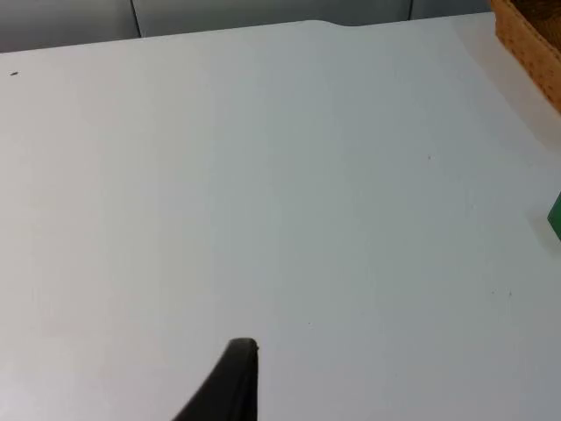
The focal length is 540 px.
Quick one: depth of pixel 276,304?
~0.459 m
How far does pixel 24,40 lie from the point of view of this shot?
~0.772 m
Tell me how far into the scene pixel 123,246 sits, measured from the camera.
~0.506 m
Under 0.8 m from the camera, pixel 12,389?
yes
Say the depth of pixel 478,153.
~0.575 m
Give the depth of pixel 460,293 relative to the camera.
~0.462 m
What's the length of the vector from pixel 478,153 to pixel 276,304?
~0.281 m
